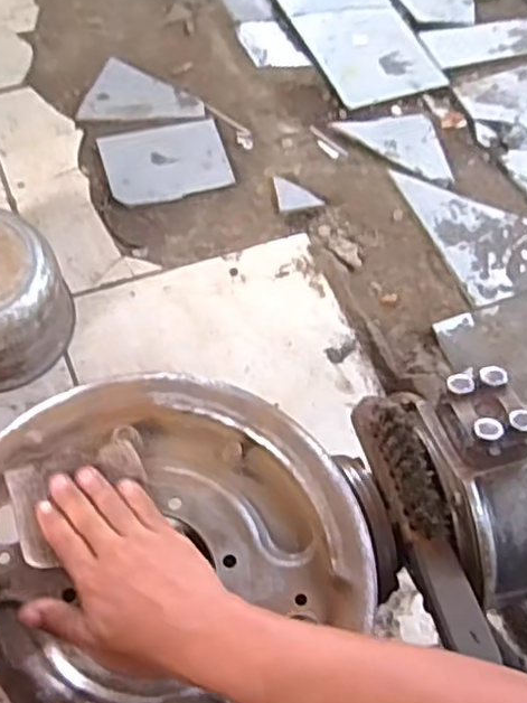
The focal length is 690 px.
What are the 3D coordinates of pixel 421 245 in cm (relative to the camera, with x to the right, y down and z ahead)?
(22.4, -14.3, 110.9)

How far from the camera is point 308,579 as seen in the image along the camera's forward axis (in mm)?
463

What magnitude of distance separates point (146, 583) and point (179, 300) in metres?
0.638

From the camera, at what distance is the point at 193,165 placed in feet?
3.633

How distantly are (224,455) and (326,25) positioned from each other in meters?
1.024

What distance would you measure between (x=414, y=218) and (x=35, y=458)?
801 millimetres

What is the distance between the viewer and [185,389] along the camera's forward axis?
50.9 centimetres

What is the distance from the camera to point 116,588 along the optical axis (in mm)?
396

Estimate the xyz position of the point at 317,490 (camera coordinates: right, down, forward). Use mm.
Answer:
(36, 100, 483)

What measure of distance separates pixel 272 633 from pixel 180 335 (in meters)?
0.631

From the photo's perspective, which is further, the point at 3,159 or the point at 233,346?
the point at 3,159

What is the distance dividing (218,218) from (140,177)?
136mm

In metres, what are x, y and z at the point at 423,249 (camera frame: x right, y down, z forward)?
(0.227, -0.138, 1.107)

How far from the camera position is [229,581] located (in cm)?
45.8

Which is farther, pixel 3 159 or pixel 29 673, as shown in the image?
pixel 3 159

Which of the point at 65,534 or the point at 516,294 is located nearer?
the point at 65,534

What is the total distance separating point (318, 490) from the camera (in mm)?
482

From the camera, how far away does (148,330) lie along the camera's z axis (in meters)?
0.960

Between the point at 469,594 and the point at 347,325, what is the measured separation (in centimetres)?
57.5

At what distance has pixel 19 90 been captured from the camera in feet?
3.732

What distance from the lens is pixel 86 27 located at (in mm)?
1236

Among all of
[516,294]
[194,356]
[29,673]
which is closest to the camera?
[29,673]

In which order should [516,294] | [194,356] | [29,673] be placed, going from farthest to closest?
[516,294]
[194,356]
[29,673]
